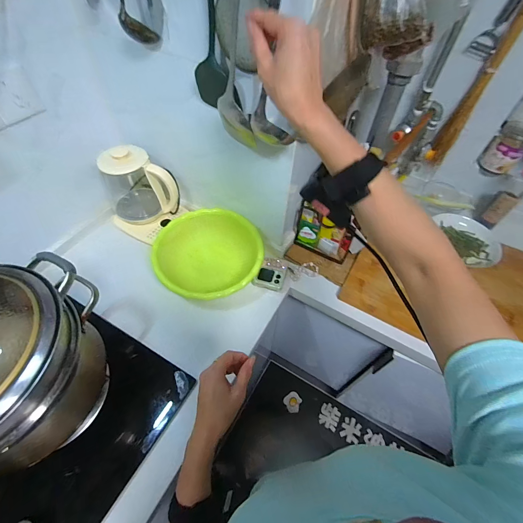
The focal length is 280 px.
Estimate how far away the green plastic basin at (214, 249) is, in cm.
76.1
